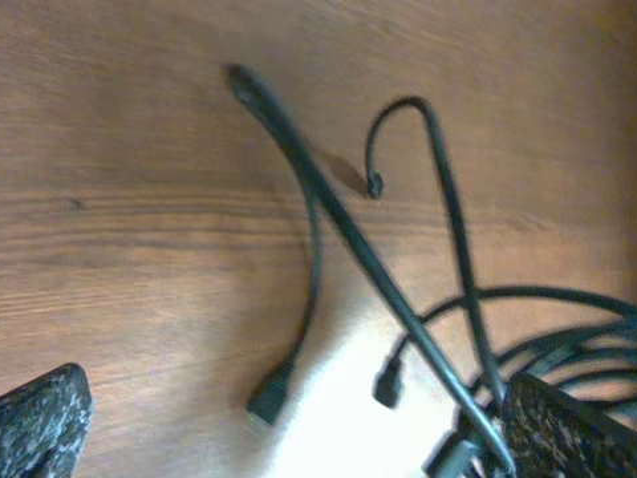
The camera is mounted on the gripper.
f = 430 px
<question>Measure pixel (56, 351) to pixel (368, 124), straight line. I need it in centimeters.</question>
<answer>Around 26.3 centimeters.</answer>
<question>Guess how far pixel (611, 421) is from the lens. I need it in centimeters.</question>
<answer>Approximately 7.4 centimeters.</answer>
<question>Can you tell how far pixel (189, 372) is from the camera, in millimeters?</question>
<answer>Estimated at 260 millimeters.</answer>
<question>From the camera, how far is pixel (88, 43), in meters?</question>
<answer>Pixel (88, 43) sits about 0.219 meters away.</answer>
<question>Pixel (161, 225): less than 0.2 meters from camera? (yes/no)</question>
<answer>No</answer>
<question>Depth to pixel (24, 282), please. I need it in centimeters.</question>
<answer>The depth is 20.6 centimeters.</answer>
